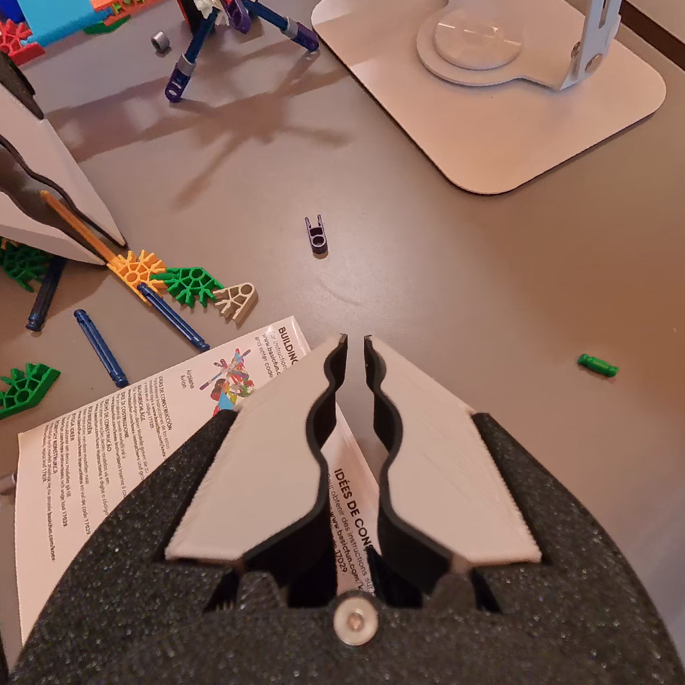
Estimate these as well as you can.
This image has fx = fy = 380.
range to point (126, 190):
265 millimeters
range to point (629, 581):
54 millimeters
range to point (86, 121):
294 millimeters
